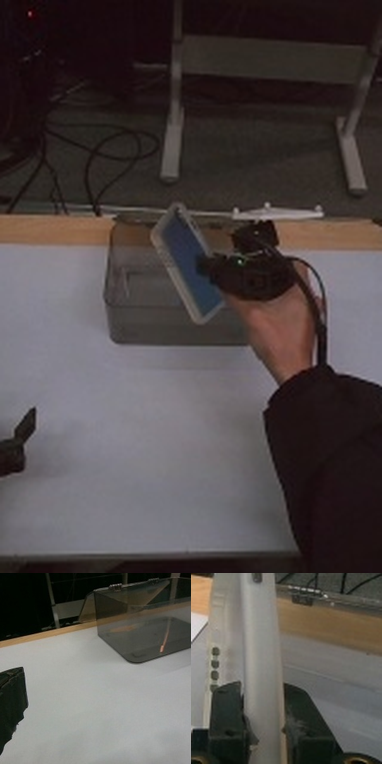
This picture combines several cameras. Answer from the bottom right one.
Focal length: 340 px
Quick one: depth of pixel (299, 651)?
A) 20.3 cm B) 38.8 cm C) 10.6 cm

B)

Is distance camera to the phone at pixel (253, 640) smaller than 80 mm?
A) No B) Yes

A)

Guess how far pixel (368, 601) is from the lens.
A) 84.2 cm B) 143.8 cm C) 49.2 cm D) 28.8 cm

D)

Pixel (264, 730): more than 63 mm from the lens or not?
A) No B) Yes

B)

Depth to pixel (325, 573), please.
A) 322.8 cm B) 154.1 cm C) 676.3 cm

B)

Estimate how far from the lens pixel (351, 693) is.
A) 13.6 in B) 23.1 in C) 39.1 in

A)

